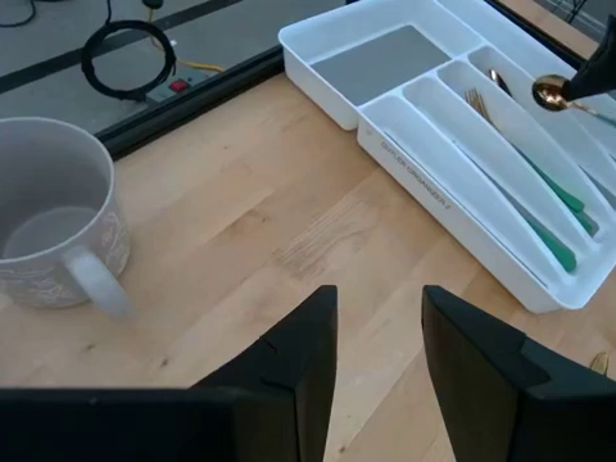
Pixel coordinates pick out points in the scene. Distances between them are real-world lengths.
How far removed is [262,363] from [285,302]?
0.273m

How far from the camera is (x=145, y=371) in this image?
29.6cm

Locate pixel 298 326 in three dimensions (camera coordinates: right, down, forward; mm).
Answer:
(-2, 18, 80)

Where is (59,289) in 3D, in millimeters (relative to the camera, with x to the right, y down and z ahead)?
(-156, 37, 276)

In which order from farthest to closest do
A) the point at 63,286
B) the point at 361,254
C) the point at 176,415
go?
the point at 361,254 → the point at 63,286 → the point at 176,415

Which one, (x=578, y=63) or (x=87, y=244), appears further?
(x=578, y=63)

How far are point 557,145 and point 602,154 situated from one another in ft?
0.222

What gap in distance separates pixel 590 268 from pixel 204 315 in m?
0.342

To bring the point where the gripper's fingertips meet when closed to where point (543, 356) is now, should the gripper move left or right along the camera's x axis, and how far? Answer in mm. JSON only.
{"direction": "right", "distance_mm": 18}

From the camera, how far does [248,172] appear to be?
1.288 feet

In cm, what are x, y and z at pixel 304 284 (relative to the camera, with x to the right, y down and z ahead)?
(-0.2, 4.4, 34.6)

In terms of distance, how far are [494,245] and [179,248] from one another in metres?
0.265

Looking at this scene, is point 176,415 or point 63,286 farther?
point 63,286

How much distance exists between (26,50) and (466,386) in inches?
77.24

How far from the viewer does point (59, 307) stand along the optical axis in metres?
0.303

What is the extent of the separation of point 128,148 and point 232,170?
0.091m

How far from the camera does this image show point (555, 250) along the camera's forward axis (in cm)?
39.3

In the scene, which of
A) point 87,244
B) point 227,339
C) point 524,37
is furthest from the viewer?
point 524,37

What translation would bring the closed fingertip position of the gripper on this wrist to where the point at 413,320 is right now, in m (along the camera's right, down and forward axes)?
(0.070, 0.055, 0.235)

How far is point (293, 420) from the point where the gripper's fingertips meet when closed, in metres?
0.055

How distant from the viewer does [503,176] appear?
1.403ft

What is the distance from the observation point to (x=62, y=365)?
29.1cm

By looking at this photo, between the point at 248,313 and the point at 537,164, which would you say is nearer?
the point at 248,313

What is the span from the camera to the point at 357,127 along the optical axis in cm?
43.2

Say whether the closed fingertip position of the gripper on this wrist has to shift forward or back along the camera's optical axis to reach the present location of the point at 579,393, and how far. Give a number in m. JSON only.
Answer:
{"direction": "back", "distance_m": 0.057}

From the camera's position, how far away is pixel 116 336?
305mm

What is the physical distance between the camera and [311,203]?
38.7cm
